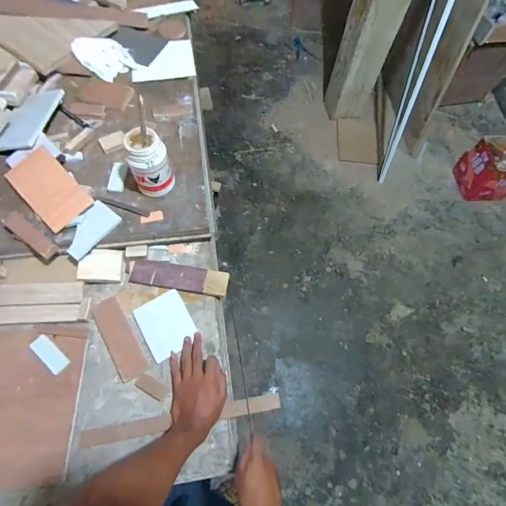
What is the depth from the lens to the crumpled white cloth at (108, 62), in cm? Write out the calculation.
Edge pixels: (78, 38), (125, 73)
Physical span across the line of sight: about 15.7 cm
Span in pixels = sqrt((125 - 78)^2 + (73 - 38)^2) = 59 px
Focal length: about 320 px
Depth = focal length * physical span / span in pixels = 320 * 15.7 / 59 = 85.2 cm
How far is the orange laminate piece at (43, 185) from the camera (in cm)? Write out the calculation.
Edge pixels: (23, 158), (75, 218)
Physical span across the line of sight: about 16.6 cm
Span in pixels = sqrt((75 - 23)^2 + (218 - 158)^2) = 79 px
Depth = focal length * physical span / span in pixels = 320 * 16.6 / 79 = 67.2 cm
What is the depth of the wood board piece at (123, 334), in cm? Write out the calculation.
Edge pixels: (101, 301), (138, 377)
Physical span across the line of sight: about 16.3 cm
Span in pixels = sqrt((138 - 101)^2 + (377 - 301)^2) = 85 px
Depth = focal length * physical span / span in pixels = 320 * 16.3 / 85 = 61.4 cm
